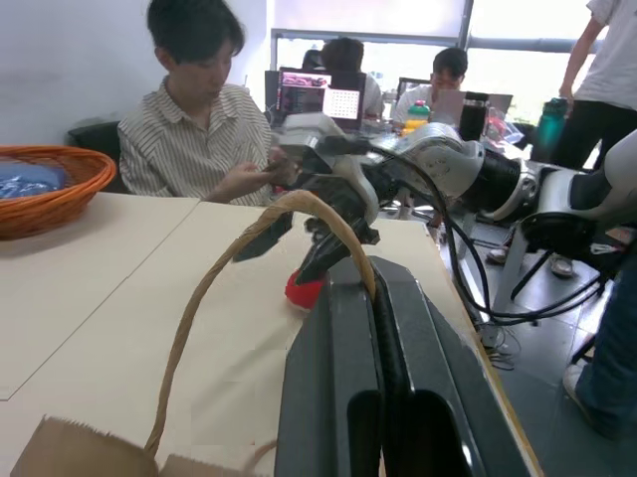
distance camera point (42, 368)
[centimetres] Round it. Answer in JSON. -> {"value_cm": 35}
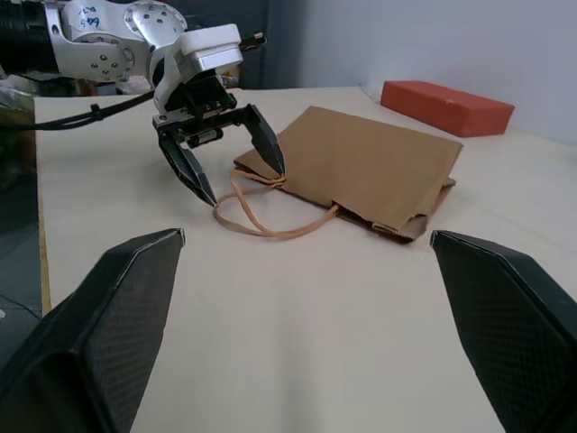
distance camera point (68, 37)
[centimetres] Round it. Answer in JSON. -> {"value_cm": 28}
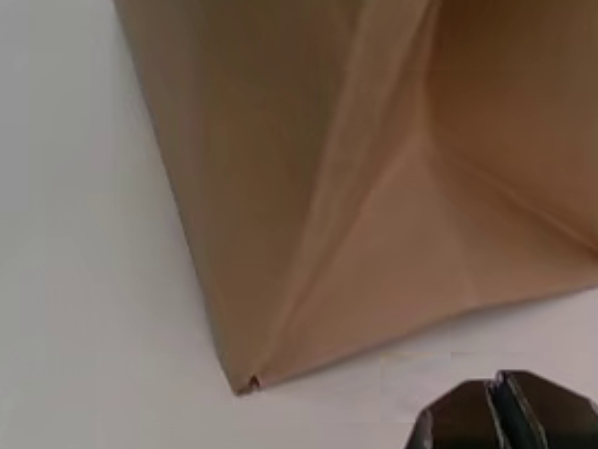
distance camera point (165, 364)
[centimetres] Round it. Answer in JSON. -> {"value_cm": 20}
